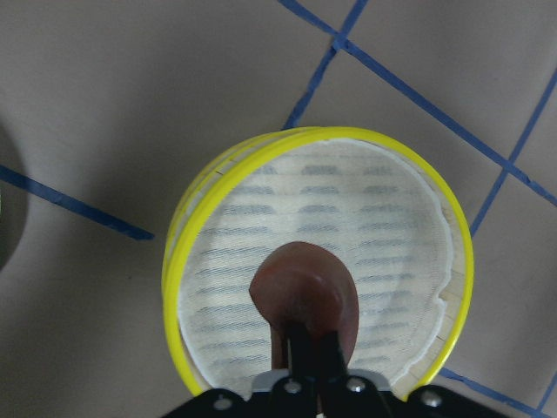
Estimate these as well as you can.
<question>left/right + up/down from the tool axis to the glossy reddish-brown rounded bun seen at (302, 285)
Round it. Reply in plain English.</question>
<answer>I'd say 0 inches left and 1 inch up.</answer>
